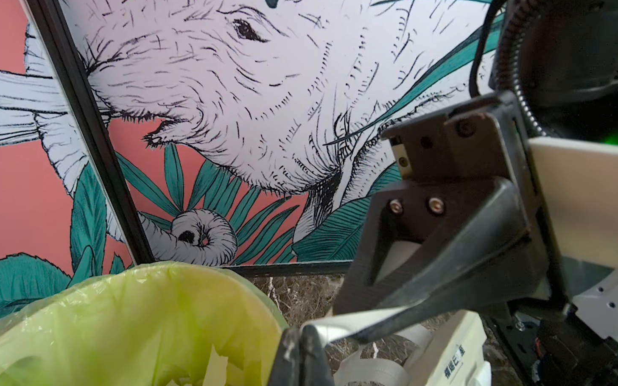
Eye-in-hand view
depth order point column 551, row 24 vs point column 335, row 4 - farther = point column 335, row 4
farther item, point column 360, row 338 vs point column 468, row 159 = point column 468, row 159
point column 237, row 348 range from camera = 30.5 centimetres
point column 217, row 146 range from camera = 56.8 centimetres
